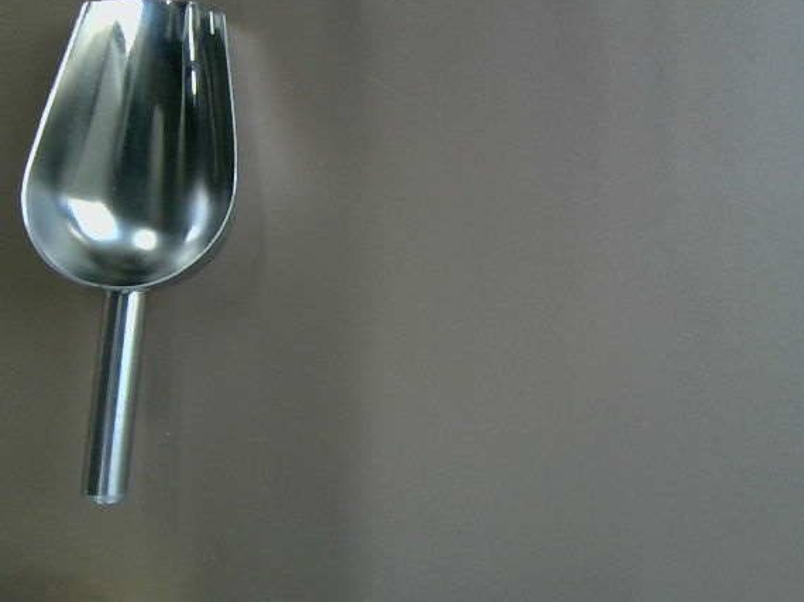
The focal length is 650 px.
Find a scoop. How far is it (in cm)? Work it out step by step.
Position in the image: (130, 171)
Opposite edges: (22, 213), (193, 267)
Apparent span = sqrt((193 - 22)^2 + (267 - 213)^2) = 179 px
True span ≈ 7.8 cm
Distance from the camera = focal length * true span / apparent span = 650 * 7.8 / 179 = 28.3 cm
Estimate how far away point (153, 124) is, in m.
0.315
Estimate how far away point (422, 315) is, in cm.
33.4
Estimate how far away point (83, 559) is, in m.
0.345
